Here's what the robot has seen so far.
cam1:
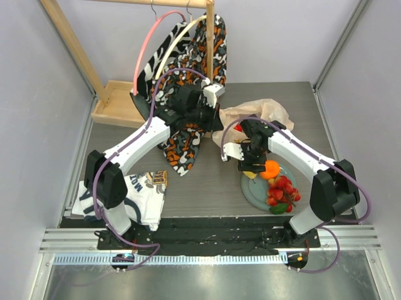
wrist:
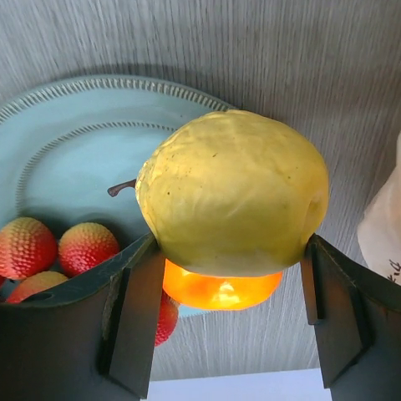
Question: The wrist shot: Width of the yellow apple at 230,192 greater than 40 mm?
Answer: yes

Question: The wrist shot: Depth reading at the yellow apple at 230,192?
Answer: 114 mm

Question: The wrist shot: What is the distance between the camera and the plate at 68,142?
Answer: 185 mm

